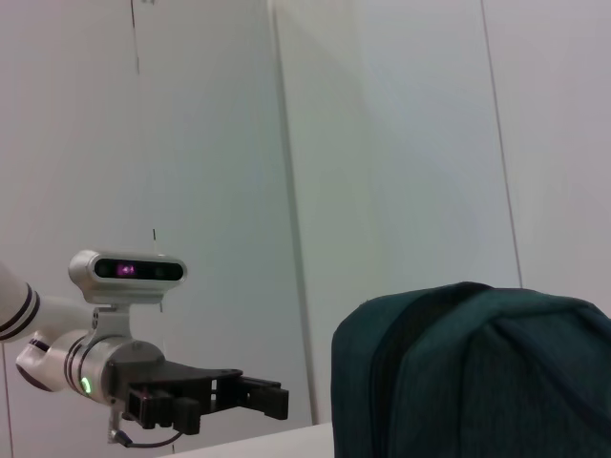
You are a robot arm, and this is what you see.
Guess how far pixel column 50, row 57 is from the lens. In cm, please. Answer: 133.4 centimetres.
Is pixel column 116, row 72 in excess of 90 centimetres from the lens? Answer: Yes.
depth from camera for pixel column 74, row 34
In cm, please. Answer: 135.7 centimetres.
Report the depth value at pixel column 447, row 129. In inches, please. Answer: 35.0 inches.
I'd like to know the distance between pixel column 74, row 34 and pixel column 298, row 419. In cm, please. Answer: 106.5 centimetres.
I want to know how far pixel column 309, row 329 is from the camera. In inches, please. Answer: 57.3 inches.
